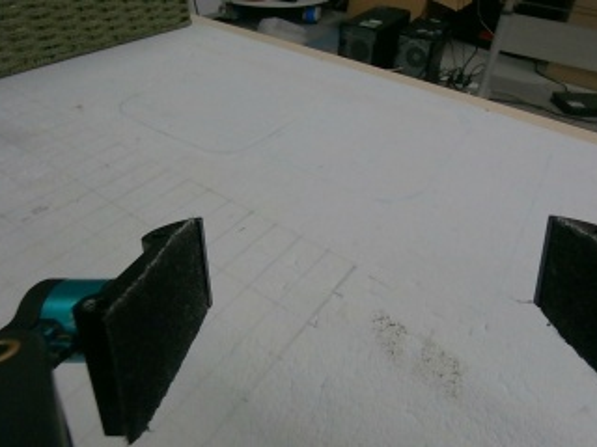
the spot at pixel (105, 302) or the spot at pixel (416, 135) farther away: The spot at pixel (416, 135).
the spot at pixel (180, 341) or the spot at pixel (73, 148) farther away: The spot at pixel (73, 148).
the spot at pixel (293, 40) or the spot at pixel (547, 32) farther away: The spot at pixel (293, 40).
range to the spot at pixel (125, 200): 0.27m.
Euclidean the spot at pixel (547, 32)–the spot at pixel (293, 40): 1.48m.
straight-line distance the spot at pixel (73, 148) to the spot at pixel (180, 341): 0.28m.
